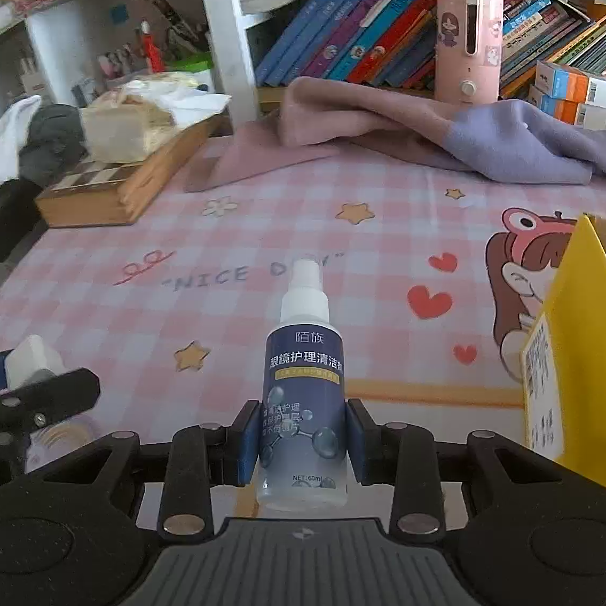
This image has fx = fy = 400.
(1) Hey, how wide's the blue spray bottle at (303, 386)?
Options: 2.8 centimetres | 5.3 centimetres | 1.5 centimetres
Solution: 2.8 centimetres
(2) What's the 3D distance the box at (592, 343) to the blue spray bottle at (303, 386)?
Options: 13.0 centimetres | 20.7 centimetres
Solution: 13.0 centimetres
(3) For this image, determine the depth of the blue spray bottle at (303, 386).
Options: 13.0 centimetres | 27.0 centimetres | 18.7 centimetres
Solution: 13.0 centimetres
